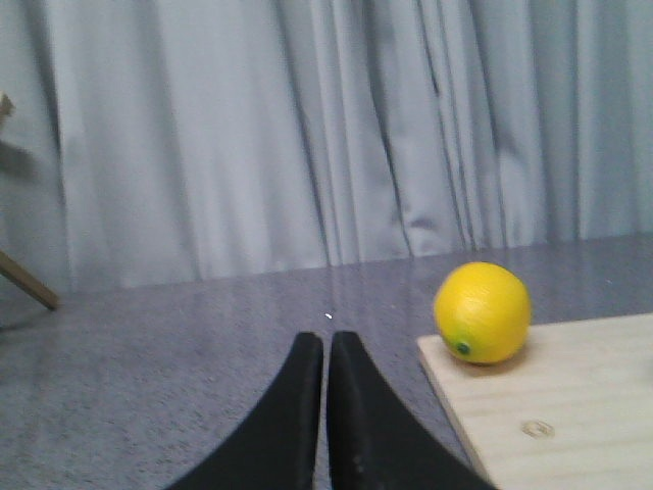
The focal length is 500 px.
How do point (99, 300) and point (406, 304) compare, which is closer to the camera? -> point (406, 304)
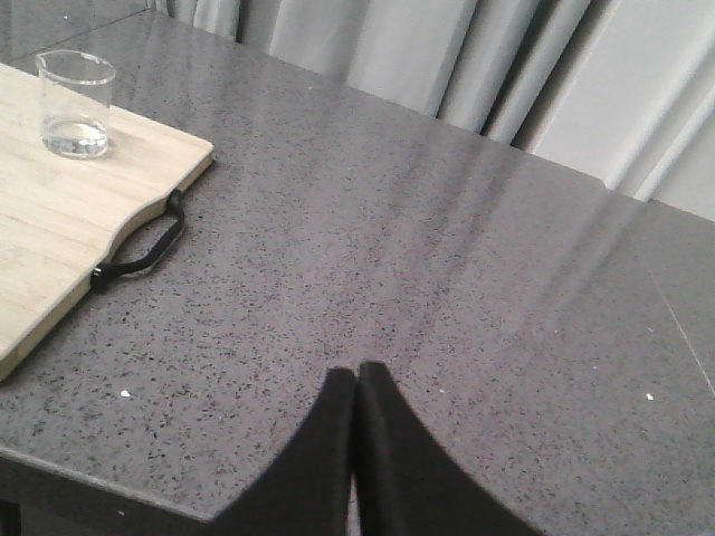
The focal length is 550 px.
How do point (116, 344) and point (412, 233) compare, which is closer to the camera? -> point (116, 344)
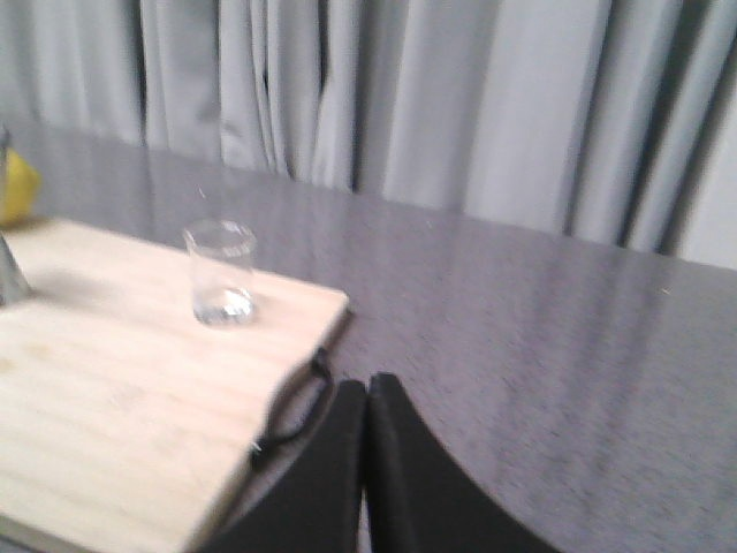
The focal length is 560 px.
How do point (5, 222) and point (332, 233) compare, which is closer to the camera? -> point (5, 222)
